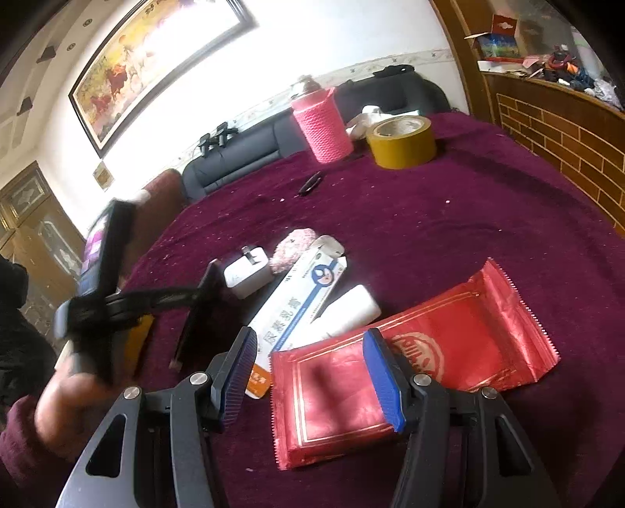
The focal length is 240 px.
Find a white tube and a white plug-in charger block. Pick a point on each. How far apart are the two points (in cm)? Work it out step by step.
White tube: pixel (348, 309), depth ≈ 15.4 cm
White plug-in charger block: pixel (248, 274), depth ≈ 23.4 cm
Gap across the image ≈ 8.8 cm
Depth gap = 23.4 - 15.4 = 8.0 cm
Total distance = sqrt(gap across the image^2 + depth gap^2) = sqrt(8.8^2 + 8.0^2) = 11.9 cm
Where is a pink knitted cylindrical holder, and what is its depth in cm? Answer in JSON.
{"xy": [324, 125], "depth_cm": 37.3}
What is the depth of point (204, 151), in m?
1.413
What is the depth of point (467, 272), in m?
0.157
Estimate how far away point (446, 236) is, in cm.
19.0
